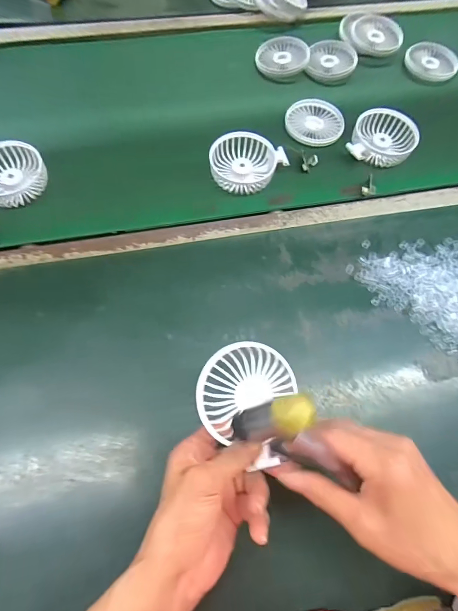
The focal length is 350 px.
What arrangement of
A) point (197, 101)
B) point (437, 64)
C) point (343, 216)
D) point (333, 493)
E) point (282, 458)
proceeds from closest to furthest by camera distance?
point (333, 493) < point (282, 458) < point (343, 216) < point (437, 64) < point (197, 101)

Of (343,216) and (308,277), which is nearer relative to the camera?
(308,277)

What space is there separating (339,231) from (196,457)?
1.066 ft

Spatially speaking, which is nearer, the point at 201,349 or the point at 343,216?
the point at 201,349

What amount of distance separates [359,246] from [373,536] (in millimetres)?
324

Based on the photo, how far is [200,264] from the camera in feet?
1.371

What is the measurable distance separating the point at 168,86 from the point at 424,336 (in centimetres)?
70.7

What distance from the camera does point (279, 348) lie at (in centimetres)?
39.0

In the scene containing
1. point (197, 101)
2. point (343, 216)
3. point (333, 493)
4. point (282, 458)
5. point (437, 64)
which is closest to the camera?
point (333, 493)

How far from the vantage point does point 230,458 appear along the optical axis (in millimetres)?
266

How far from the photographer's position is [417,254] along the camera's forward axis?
1.447ft

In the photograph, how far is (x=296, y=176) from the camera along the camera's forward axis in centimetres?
49.6

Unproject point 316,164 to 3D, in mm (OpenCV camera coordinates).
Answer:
(125, -201, 499)

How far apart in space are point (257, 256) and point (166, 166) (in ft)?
1.950

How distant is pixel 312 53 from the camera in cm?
59.4

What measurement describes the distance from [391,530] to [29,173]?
0.530 meters

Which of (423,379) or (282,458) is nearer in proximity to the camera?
(282,458)

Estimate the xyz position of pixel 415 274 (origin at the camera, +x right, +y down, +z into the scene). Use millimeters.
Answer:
(224, -38, 422)

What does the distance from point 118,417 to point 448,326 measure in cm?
38.3

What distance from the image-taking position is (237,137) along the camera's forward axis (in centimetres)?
49.1

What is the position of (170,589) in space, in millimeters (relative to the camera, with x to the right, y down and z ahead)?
(-38, 185, 229)

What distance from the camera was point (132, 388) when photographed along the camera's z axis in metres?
0.375

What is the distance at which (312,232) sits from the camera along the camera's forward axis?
450 millimetres
